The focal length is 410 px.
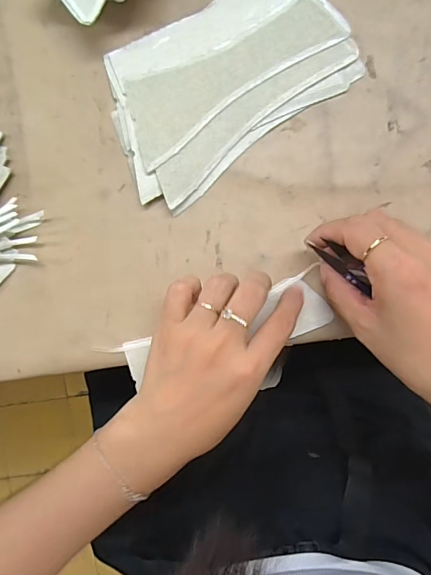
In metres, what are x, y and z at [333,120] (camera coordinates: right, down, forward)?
(0.084, -0.118, 0.291)

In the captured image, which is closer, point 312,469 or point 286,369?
point 312,469

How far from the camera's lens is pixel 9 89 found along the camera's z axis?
0.300m

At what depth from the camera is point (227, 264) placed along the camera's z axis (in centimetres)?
30.4

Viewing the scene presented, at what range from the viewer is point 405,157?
0.291 m

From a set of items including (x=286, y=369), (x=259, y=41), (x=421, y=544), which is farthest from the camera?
(x=286, y=369)

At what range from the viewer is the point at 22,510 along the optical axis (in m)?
0.249

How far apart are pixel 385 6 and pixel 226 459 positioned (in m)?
0.386

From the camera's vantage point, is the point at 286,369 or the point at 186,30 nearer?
the point at 186,30

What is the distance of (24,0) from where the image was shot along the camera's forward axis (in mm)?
294

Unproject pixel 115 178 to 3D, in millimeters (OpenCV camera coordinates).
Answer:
(-73, -79, 303)

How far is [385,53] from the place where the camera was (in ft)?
0.943

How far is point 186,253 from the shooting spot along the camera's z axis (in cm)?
30.3

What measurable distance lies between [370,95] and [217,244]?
15.1cm

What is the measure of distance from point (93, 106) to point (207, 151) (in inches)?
3.50

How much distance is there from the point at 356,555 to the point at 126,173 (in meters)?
0.335

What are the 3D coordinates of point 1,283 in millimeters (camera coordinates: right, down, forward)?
(-158, -2, 307)

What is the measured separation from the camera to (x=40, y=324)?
0.310 metres

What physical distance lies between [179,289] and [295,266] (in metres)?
0.093

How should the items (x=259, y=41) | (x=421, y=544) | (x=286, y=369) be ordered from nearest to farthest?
(x=259, y=41)
(x=421, y=544)
(x=286, y=369)

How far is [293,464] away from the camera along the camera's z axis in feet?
1.192

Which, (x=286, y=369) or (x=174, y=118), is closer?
(x=174, y=118)

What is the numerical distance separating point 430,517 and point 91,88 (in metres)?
0.460
